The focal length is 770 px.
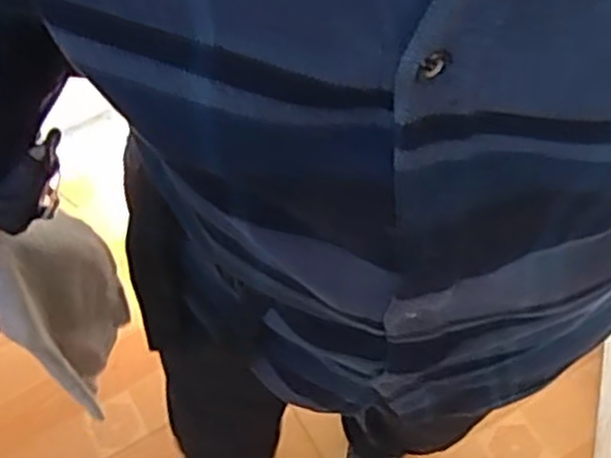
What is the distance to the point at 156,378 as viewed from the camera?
1418 millimetres

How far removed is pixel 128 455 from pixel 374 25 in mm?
1307

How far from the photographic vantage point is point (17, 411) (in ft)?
4.809

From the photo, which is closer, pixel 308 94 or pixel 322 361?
pixel 308 94

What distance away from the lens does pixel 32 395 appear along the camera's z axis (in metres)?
1.474

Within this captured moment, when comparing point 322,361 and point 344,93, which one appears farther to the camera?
point 322,361

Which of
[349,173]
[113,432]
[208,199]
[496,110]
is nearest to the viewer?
[496,110]

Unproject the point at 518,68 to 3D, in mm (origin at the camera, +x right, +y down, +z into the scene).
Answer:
(65, -49, 233)

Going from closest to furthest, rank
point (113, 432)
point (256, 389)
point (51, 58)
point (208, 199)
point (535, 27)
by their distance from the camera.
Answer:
point (535, 27) < point (208, 199) < point (51, 58) < point (256, 389) < point (113, 432)

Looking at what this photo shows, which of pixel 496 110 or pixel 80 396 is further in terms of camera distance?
pixel 80 396

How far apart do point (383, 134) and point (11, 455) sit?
1377 mm

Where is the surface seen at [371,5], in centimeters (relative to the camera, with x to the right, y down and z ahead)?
(1.9, -6.4, 22.1)

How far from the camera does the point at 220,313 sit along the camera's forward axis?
0.554 metres

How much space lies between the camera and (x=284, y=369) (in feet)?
1.880

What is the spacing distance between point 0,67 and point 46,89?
0.033 m

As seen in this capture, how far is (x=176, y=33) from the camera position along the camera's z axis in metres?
0.266

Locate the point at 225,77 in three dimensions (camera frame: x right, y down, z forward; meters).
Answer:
(-0.028, -0.053, 0.268)

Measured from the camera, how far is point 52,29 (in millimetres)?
287

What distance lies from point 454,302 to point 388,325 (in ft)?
0.119

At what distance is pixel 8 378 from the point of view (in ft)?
4.905

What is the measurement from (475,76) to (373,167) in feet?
0.170

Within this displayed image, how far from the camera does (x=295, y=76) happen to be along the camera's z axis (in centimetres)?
25.8

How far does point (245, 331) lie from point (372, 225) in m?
0.261
